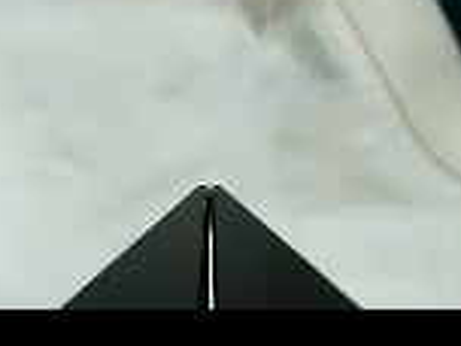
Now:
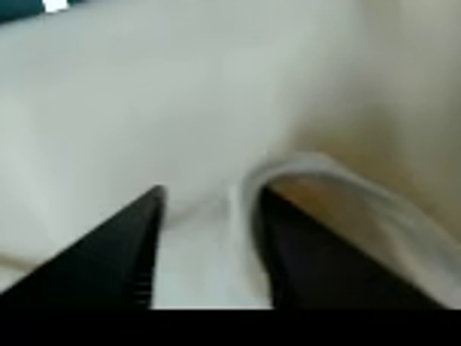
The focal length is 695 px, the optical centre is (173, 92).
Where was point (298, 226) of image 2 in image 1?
on the gripper
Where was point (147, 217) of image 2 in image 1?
on the gripper
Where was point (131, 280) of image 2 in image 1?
on the gripper
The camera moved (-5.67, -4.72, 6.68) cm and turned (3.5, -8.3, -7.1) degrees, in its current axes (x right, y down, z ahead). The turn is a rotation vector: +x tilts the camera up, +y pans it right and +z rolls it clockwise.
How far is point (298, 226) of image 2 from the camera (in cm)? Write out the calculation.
Same point in image 1: it moves with the camera, so can't triangulate
Estimated depth ~ 13.8 cm
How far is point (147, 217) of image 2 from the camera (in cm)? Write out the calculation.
Same point in image 1: it moves with the camera, so can't triangulate
Estimated depth ~ 14.6 cm
